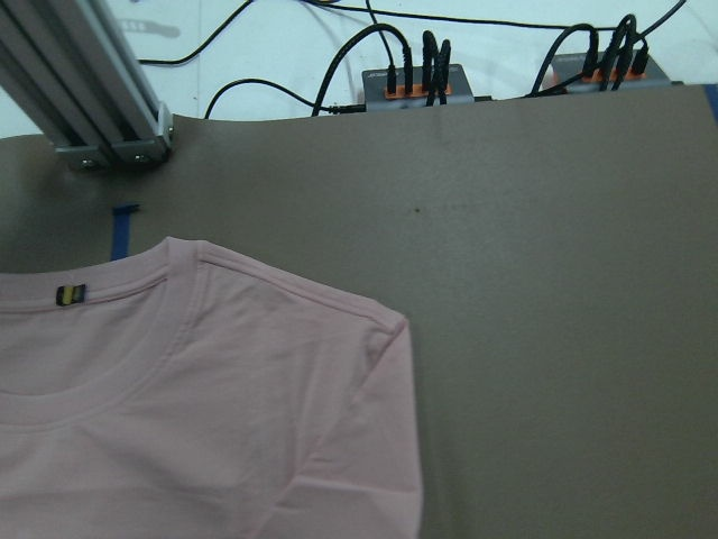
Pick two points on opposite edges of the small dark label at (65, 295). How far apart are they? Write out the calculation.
Real span ≈ 1.7 cm
Endpoints: (56, 295), (84, 295)
Span in the image = 84 − 56 = 28 px
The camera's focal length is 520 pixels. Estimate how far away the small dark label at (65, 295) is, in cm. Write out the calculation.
Distance = focal length × real span / span in the image = 520 × 1.7 / 28 = 31.6 cm
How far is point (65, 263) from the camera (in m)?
0.318
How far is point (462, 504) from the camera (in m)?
0.269
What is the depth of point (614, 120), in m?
0.354
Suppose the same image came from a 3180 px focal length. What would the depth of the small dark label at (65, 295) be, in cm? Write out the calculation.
Distance = focal length × real span / span in the image = 3180 × 1.7 / 28 = 193.1 cm
